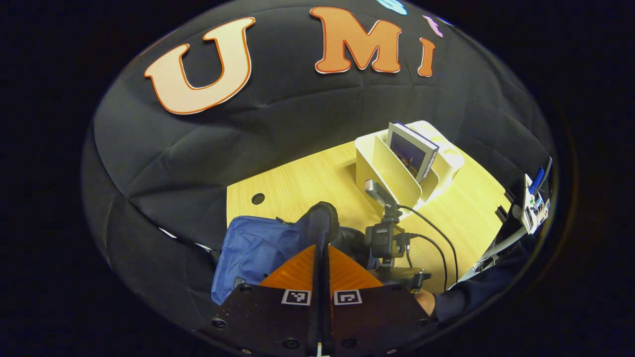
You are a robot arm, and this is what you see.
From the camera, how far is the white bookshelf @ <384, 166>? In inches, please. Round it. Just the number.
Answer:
20
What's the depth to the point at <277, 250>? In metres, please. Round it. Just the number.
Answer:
0.34
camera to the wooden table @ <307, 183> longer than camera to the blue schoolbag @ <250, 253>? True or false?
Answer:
True.
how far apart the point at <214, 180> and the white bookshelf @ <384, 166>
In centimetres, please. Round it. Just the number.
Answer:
68
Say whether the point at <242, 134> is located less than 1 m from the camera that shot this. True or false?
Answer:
True.
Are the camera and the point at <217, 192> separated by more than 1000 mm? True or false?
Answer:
False.
